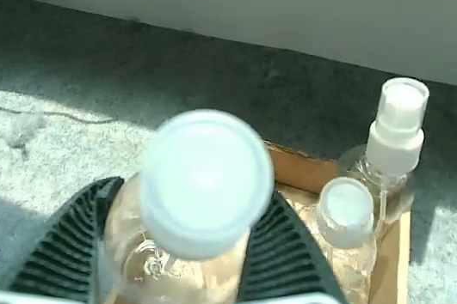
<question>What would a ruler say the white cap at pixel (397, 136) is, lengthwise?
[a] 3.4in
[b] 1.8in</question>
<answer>[b]</answer>
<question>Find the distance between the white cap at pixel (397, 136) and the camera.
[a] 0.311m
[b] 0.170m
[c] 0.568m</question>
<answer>[b]</answer>
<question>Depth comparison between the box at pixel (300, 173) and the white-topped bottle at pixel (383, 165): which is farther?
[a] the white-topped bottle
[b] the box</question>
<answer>[b]</answer>
